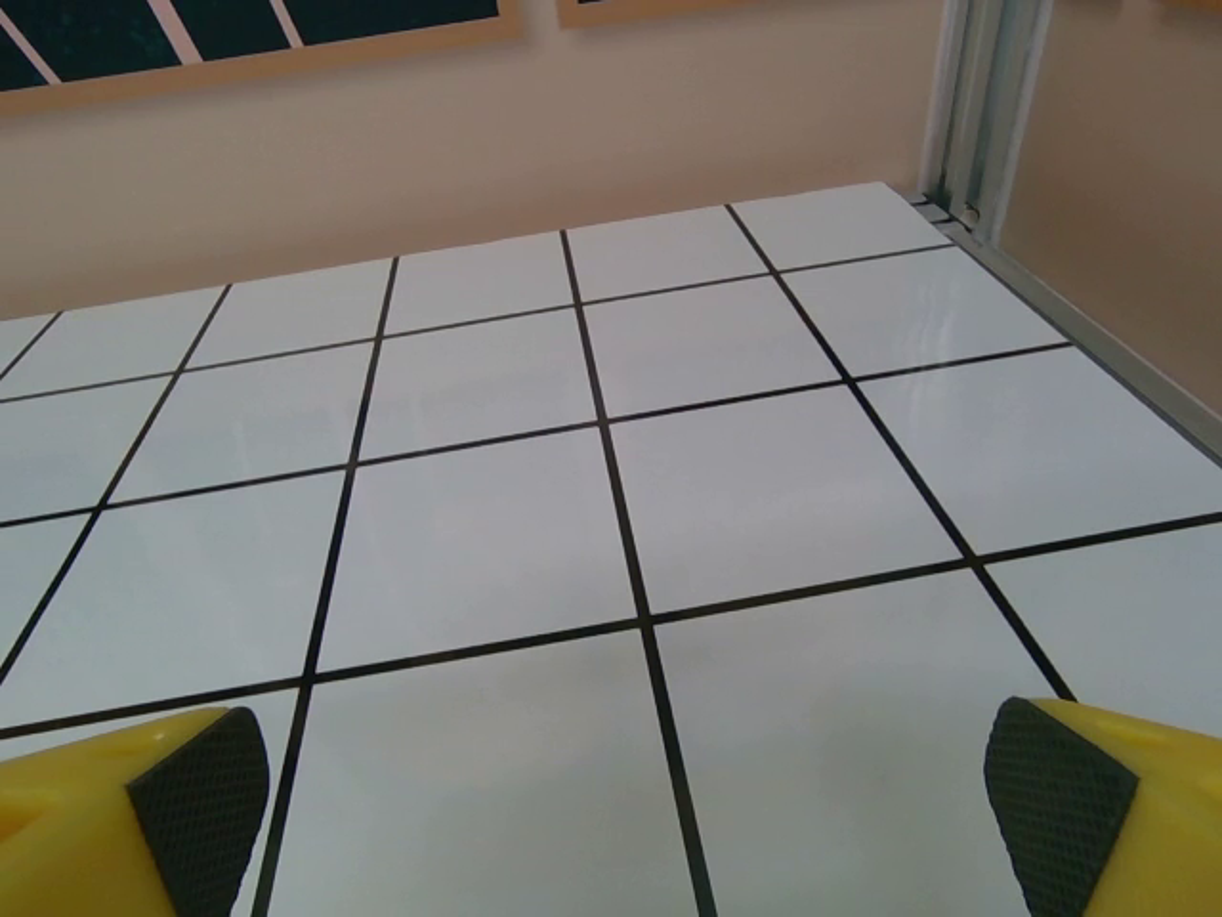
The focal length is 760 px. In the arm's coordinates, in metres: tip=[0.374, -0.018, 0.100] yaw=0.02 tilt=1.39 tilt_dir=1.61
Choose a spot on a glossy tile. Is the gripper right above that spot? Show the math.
Glossy tile: pixel (493, 784)
Where the gripper would land: below the picture
Error right in the picture ≈ -0.043 m
Error up in the picture ≈ 0.049 m
Picture right, in the arm's axes = (cos(yaw), sin(yaw)) = (cos(0.02), sin(0.02)) = (1.000, 0.020)
Picture up, in the arm's axes = (-sin(yaw), cos(yaw)) = (-0.020, 1.000)
Move = error right × picture right + error up × picture up = -0.043 × (1.000, 0.020) + 0.049 × (-0.020, 1.000) = (-0.044, 0.048) m
Goal = tip + move = (0.374, -0.018) + (-0.044, 0.048) = (0.330, 0.030) m
Length of the move = √((-0.044)² + 0.048²) = 0.065 m
Lined up (within 0.02 m)? 0.065 ≥ 0.02, so no
